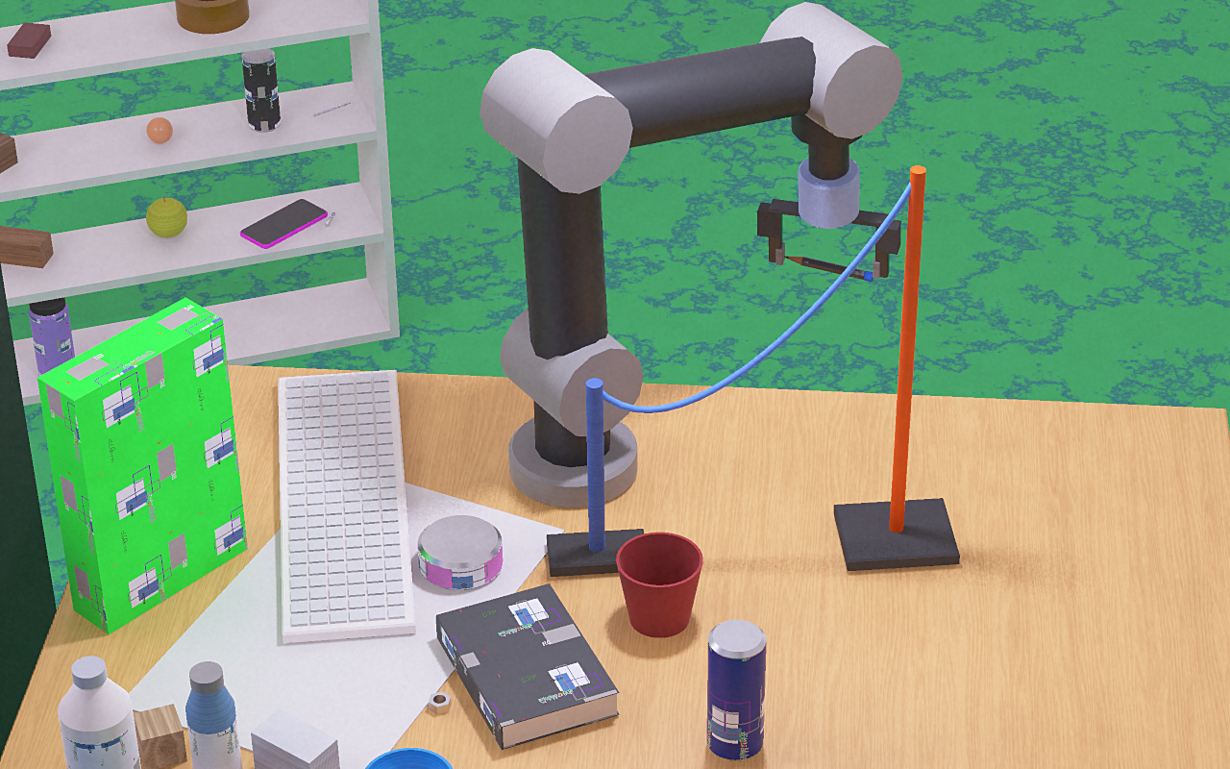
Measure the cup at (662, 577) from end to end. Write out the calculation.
True span ≈ 10.3 cm
Endpoints: (654, 532), (674, 634)
Span in the image = √((674 − 654)² + (634 − 532)²) = 104 px
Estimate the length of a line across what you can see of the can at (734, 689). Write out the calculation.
True span ≈ 5.2 cm
Endpoints: (707, 689), (764, 691)
Span in the image = √((764 − 707)² + (691 − 689)²) = 57 px
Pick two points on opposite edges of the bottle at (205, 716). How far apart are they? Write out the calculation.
True span ≈ 4.5 cm
Endpoints: (186, 719), (236, 713)
Span in the image = √((236 − 186)² + (719 − 713)²) = 50 px
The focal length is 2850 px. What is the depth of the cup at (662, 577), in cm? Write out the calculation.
Distance from the camera = focal length × true span ÷ span in the image = 2850 × 10.3 ÷ 104 = 282.3 cm
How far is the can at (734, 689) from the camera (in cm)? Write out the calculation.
Distance from the camera = focal length × true span ÷ span in the image = 2850 × 5.2 ÷ 57 = 260.0 cm
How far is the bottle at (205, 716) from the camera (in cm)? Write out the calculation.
Distance from the camera = focal length × true span ÷ span in the image = 2850 × 4.5 ÷ 50 = 256.5 cm
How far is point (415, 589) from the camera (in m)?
2.856
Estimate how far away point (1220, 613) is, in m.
2.818
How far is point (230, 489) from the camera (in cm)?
285.6
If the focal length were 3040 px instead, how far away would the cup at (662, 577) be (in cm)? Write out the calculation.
Distance from the camera = focal length × true span ÷ span in the image = 3040 × 10.3 ÷ 104 = 301.1 cm
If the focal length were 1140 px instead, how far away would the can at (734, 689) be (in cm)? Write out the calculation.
Distance from the camera = focal length × true span ÷ span in the image = 1140 × 5.2 ÷ 57 = 104.0 cm
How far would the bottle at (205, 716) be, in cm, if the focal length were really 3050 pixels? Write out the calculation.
Distance from the camera = focal length × true span ÷ span in the image = 3050 × 4.5 ÷ 50 = 274.5 cm
